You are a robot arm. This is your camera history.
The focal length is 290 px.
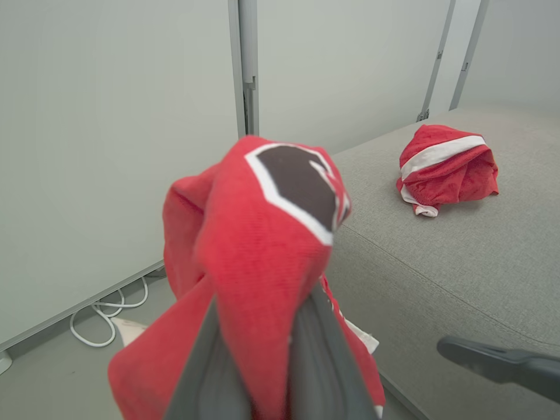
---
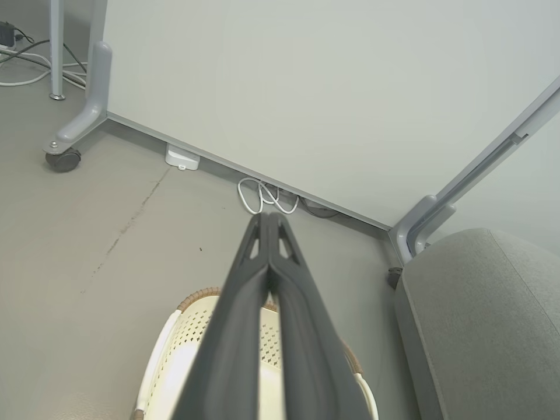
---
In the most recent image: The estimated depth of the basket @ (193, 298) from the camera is 16 inches.
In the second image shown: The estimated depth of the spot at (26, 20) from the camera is 39 inches.
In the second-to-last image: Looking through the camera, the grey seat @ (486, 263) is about 15 inches away.
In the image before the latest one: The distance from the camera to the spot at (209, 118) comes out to 27 inches.
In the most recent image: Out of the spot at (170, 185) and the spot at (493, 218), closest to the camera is the spot at (170, 185).
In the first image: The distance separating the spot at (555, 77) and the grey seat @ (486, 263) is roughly 44 inches.
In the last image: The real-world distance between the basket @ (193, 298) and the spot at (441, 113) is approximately 28 inches.
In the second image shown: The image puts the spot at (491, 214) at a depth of 35 inches.
